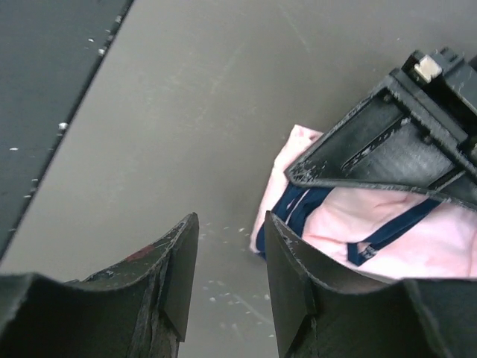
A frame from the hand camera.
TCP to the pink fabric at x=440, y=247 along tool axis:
0.020 metres
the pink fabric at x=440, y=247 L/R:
Right
